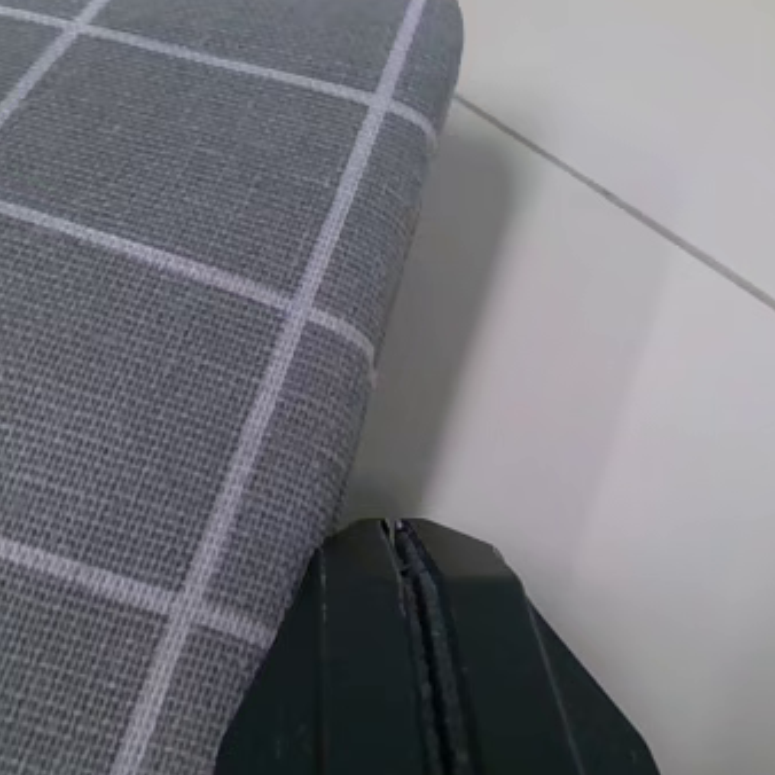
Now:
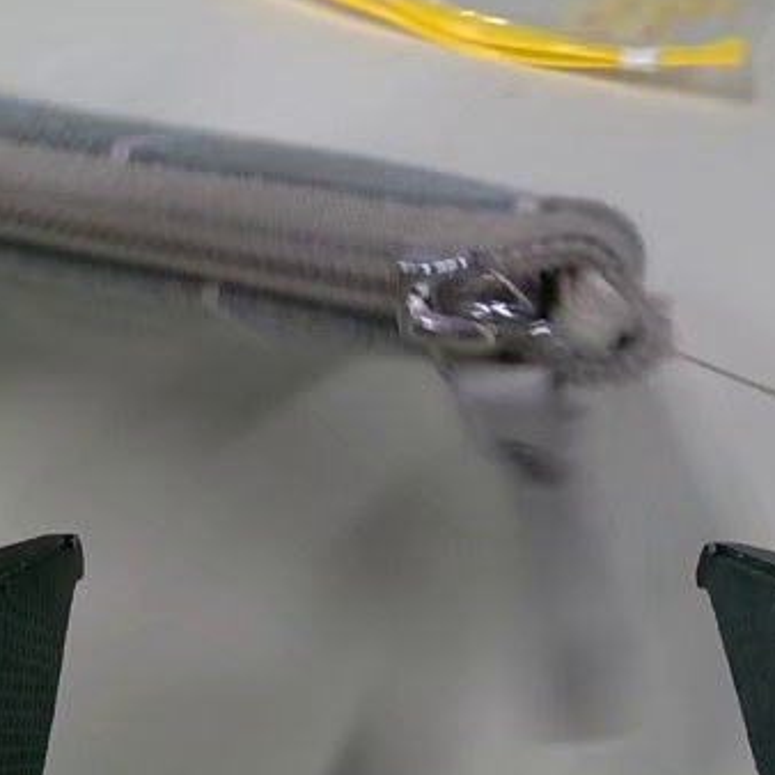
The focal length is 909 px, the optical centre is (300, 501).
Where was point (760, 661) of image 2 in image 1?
on the gripper
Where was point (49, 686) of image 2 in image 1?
on the gripper
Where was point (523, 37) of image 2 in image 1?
out of view
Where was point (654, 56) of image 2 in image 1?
out of view
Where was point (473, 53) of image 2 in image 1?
out of view
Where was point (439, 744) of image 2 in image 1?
out of view
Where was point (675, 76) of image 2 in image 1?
out of view
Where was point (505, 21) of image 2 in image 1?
out of view
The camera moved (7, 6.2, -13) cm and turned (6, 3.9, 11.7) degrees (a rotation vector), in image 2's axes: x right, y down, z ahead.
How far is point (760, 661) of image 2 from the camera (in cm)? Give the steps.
Same point in image 1: it moves with the camera, so can't triangulate
Estimated depth ≈ 8.9 cm
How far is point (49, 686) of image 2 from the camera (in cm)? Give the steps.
Same point in image 1: it moves with the camera, so can't triangulate
Estimated depth ≈ 9.2 cm
